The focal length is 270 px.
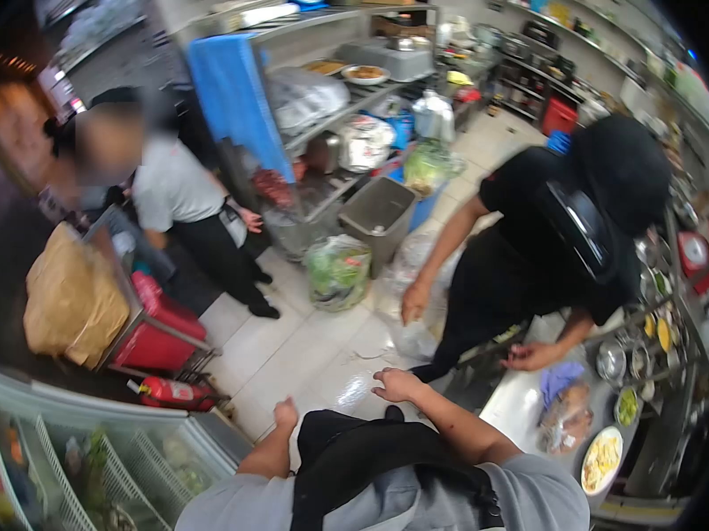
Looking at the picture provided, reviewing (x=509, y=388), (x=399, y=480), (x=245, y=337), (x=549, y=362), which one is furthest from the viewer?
(x=245, y=337)

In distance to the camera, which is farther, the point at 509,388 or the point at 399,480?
the point at 509,388

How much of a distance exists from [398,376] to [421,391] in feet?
0.233

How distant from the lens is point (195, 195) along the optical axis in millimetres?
728

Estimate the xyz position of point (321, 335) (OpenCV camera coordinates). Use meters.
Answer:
(-0.194, 0.417, 1.571)

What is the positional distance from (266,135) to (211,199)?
0.943 feet

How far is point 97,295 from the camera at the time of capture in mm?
663

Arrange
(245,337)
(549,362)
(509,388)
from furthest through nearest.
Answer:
(245,337) > (509,388) > (549,362)

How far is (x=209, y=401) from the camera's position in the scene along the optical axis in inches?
45.96

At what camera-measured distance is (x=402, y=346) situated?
1474mm

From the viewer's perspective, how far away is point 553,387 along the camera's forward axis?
623 millimetres

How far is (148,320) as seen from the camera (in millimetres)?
909

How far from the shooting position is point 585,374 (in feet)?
1.972

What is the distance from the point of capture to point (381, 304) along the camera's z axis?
1.628 meters

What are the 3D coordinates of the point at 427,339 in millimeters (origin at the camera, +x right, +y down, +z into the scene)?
(403, 404, 1422)

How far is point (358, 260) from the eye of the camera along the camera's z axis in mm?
1396

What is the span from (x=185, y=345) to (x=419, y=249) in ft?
4.662

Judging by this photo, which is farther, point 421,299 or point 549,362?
point 421,299

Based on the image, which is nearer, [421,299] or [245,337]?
[421,299]

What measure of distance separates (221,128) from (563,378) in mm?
1606

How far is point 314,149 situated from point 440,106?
0.836 meters

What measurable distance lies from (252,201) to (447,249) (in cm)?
112.3

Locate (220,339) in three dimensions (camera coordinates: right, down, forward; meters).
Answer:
(-0.848, 0.465, 1.538)
